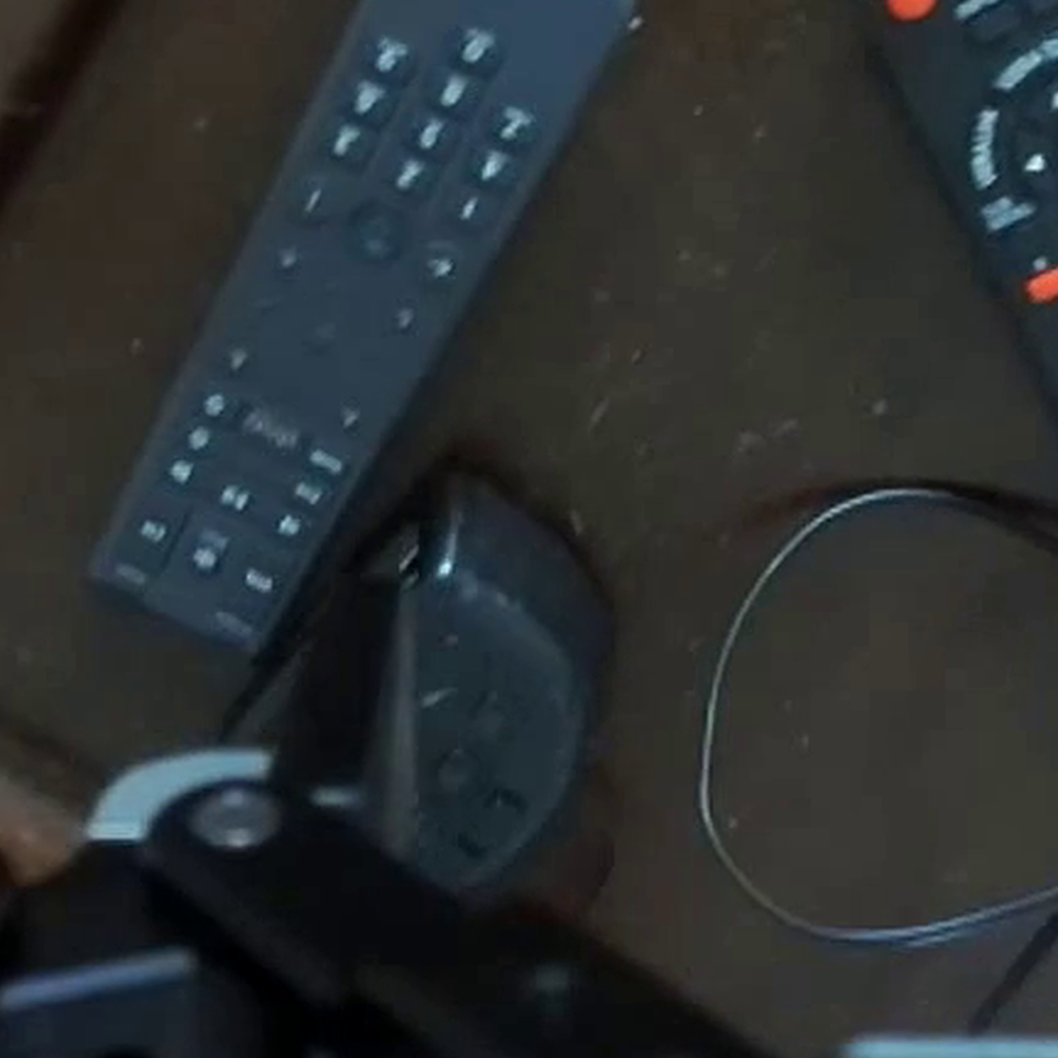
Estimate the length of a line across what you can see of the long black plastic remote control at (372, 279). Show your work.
Actual span ≈ 4.4 cm
Opposite edges: (258, 222), (459, 322)
Span in pixels = √((459 − 258)² + (322 − 222)²) = 225 px
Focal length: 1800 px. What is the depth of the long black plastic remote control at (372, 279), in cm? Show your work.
Depth = focal length × actual span / span in pixels = 1800 × 4.4 / 225 = 35.2 cm
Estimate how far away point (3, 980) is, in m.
0.106
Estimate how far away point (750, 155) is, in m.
0.367
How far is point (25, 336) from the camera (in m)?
0.395
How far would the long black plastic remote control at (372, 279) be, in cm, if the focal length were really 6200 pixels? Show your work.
Depth = focal length × actual span / span in pixels = 6200 × 4.4 / 225 = 121.2 cm
